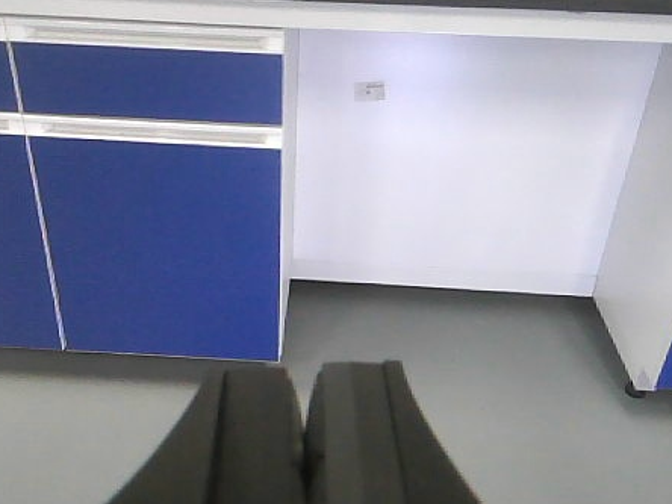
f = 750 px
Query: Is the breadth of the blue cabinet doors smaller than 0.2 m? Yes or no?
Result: No.
